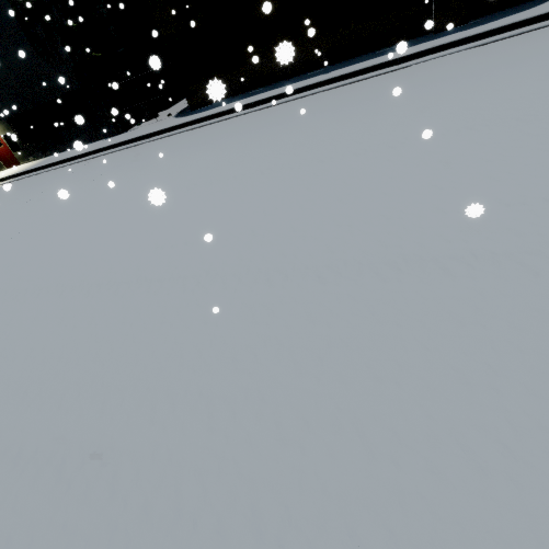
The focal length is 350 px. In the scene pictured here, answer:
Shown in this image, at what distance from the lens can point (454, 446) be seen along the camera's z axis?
228cm

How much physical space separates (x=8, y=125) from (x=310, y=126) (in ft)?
65.2

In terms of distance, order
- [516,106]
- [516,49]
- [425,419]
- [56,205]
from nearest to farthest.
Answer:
[425,419], [516,106], [516,49], [56,205]

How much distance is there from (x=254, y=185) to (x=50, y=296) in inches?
170

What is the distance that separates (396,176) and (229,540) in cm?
528

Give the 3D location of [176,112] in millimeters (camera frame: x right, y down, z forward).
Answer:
(-4852, -7875, 17628)

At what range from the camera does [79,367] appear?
398 cm

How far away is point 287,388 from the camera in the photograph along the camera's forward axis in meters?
2.99

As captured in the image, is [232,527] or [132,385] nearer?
[232,527]

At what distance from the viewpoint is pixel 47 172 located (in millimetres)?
17348

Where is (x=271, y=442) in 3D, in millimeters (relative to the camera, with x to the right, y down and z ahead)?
(-31, 1299, 2611)

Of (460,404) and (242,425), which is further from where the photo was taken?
(242,425)

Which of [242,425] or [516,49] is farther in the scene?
[516,49]

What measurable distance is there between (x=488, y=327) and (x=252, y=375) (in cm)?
203

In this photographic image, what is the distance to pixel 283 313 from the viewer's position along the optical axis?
380 centimetres

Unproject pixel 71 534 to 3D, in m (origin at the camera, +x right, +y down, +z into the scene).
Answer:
(-1.53, 1.96, 2.38)

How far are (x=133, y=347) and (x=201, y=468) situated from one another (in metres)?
1.93

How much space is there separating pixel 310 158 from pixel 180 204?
292 cm

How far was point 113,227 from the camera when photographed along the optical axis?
7.74m

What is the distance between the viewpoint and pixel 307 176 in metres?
6.82

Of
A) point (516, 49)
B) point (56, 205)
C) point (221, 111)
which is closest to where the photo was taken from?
point (516, 49)

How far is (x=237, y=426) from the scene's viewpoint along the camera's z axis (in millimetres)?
2790

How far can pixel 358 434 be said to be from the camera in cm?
250
